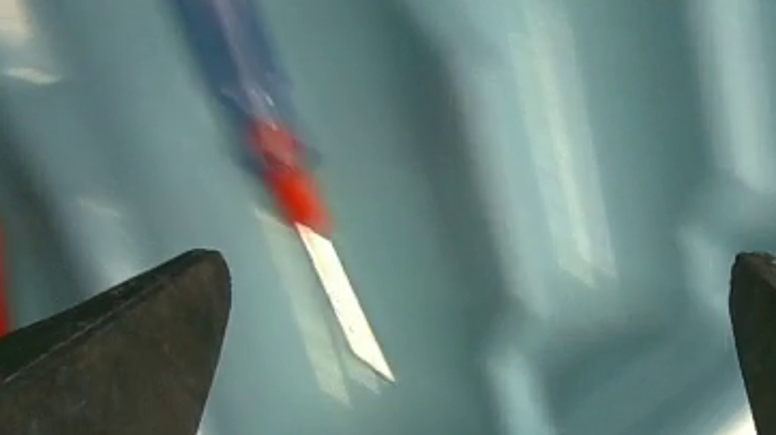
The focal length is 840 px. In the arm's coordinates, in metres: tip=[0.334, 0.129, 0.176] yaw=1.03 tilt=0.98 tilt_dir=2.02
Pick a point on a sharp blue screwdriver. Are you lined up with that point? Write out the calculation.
Sharp blue screwdriver: at (219, 16)
Where the gripper would land if lowered vertically: (168, 181)
Error right in the image: about 0.018 m
Error up in the image: about 0.055 m
Image right, in the arm's axes = (cos(yaw), sin(yaw)) = (cos(1.03), sin(1.03)) = (0.515, 0.857)
Image up, in the arm's axes = (-sin(yaw), cos(yaw)) = (-0.857, 0.515)
Move = error right * image right + error up * image up = 0.018 * (0.515, 0.857) + 0.055 * (-0.857, 0.515) = (-0.038, 0.044) m
Target = tip + move = (0.334, 0.129) + (-0.038, 0.044) = (0.296, 0.173) m
Length of the move = sqrt((-0.038)^2 + 0.044^2) = 0.058 m
Lined up (within 0.02 m)? 0.058 >= 0.02, so no
